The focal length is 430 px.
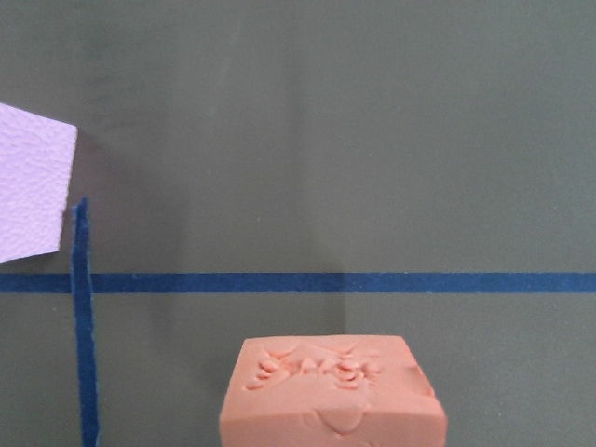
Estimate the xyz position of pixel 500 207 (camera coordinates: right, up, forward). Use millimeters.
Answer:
(93, 9, 199)

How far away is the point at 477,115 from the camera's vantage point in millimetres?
196

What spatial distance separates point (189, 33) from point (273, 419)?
16.7 centimetres

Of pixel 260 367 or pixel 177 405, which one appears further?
pixel 177 405

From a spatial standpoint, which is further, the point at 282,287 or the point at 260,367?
the point at 282,287

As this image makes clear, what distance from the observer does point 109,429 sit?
21.2 centimetres

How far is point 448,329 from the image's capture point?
204 millimetres

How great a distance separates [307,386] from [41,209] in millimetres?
139

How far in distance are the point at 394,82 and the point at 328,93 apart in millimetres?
30

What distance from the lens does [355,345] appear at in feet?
0.468

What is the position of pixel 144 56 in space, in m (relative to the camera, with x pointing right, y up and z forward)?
(-0.070, 0.077, 0.197)

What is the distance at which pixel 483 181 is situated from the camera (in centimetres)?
19.8

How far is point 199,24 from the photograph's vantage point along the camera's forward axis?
19.5 centimetres

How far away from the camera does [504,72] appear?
0.194 m

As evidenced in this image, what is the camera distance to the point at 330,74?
0.642 ft

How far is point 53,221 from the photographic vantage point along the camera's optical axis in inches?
7.69

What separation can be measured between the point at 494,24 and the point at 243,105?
118 mm

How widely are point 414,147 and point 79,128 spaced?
15.5 centimetres

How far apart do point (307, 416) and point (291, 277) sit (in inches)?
3.85

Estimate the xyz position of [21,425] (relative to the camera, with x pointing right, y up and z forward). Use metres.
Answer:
(-0.137, -0.098, 0.212)

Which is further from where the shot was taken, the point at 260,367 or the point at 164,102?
the point at 164,102
